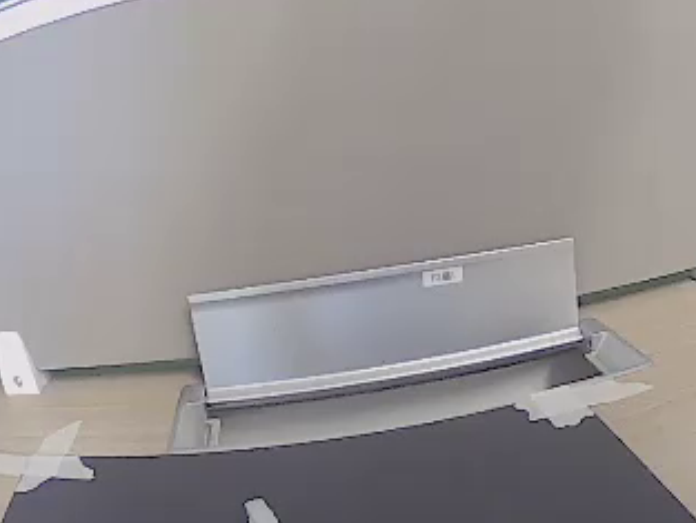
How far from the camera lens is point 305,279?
1.606 feet

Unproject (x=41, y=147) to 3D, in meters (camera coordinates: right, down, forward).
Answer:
(-0.250, -0.087, 0.438)

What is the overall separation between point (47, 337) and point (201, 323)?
0.501ft

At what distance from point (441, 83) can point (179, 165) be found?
206 mm

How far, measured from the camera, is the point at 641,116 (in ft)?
1.582

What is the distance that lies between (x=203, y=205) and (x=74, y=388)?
20.8cm

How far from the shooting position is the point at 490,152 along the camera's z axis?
1.565 ft

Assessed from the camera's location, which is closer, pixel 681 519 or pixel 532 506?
pixel 681 519

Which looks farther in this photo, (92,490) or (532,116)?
(532,116)

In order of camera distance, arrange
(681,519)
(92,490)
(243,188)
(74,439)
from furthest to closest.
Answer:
(243,188)
(74,439)
(92,490)
(681,519)

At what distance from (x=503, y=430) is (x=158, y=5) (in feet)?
1.269

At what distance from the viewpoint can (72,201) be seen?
0.454 meters

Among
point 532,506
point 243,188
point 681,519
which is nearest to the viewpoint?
point 681,519

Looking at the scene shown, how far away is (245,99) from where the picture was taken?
447mm

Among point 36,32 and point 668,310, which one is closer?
point 36,32

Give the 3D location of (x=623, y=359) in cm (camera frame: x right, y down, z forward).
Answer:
(21.0, 7.9, 44.0)

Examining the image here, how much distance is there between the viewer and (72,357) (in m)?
0.492

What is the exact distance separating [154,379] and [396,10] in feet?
1.174

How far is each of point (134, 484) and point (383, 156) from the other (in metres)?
0.301

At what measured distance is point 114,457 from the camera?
381mm

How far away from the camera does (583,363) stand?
472mm

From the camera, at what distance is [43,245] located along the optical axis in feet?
1.513

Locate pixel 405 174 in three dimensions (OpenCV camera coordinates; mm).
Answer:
(43, -65, 476)
